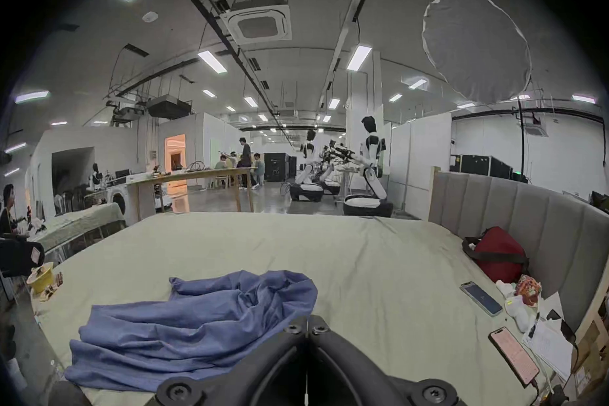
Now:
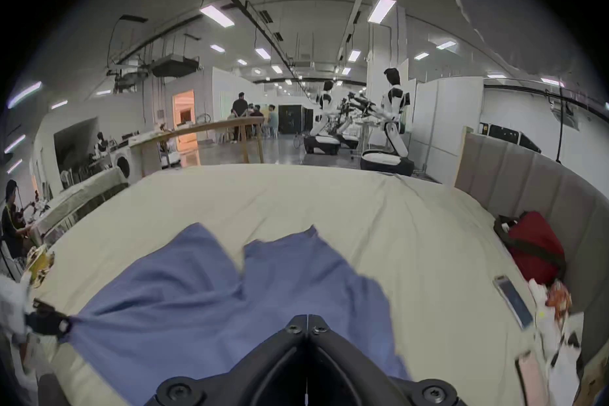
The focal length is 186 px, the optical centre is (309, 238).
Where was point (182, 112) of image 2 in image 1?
[172, 155]
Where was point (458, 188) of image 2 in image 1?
[430, 221]
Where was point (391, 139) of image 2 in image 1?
[370, 184]
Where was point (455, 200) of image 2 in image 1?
[426, 232]
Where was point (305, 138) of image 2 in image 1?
[291, 186]
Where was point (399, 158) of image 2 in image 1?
[378, 201]
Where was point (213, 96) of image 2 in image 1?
[203, 142]
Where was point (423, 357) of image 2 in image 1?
[404, 338]
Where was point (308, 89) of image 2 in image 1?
[292, 136]
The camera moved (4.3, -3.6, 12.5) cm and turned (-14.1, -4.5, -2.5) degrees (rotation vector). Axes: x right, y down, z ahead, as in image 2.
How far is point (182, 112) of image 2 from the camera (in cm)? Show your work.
Match in image 1: (172, 155)
Lens distortion: too large to triangulate
Estimated depth ≈ 508.4 cm
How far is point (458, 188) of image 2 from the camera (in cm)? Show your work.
Match in image 1: (430, 221)
Lens distortion: too large to triangulate
Estimated depth ≈ 81.0 cm
